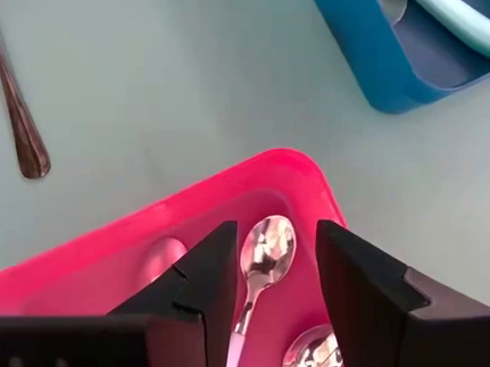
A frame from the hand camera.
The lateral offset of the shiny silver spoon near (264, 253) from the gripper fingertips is 0.003 m to the left.
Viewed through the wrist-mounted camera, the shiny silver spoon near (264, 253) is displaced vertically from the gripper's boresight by 0.056 m down.
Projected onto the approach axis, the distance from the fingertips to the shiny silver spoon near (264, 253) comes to 0.089 m.
